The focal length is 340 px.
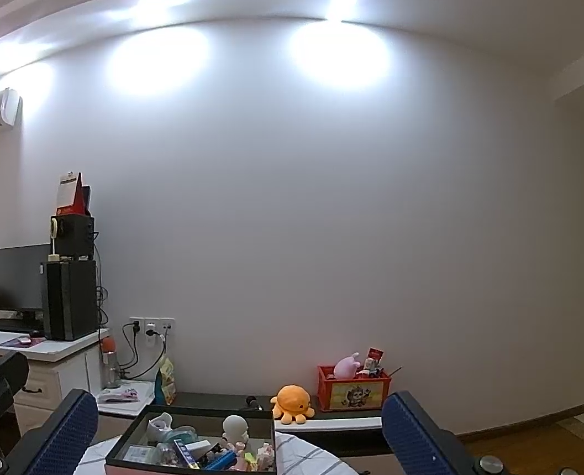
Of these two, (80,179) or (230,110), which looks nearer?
(80,179)

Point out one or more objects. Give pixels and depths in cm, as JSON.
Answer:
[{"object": "red crate", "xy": [352, 393], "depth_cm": 140.3}, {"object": "orange plush toy", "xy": [292, 402], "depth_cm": 130.0}]

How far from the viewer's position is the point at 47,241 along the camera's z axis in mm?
1541

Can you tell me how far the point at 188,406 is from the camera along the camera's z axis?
4.462 feet

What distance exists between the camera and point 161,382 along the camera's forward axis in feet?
4.438

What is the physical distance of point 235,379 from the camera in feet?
5.131

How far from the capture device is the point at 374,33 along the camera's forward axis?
1832 mm

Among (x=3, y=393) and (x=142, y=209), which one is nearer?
(x=3, y=393)

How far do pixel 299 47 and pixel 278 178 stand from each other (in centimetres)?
83.6

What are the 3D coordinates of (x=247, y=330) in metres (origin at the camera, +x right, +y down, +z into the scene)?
(-0.210, 0.449, 1.592)

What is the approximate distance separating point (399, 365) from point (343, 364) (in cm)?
38.0

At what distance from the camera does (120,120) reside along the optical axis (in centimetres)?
164.2

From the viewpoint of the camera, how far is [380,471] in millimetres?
1203

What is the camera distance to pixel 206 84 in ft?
5.579

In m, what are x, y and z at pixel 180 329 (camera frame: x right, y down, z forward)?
(-0.542, 0.447, 1.564)

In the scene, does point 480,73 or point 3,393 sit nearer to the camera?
point 3,393

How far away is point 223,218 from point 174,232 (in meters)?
0.250

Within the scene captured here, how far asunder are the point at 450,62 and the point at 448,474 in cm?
241.0
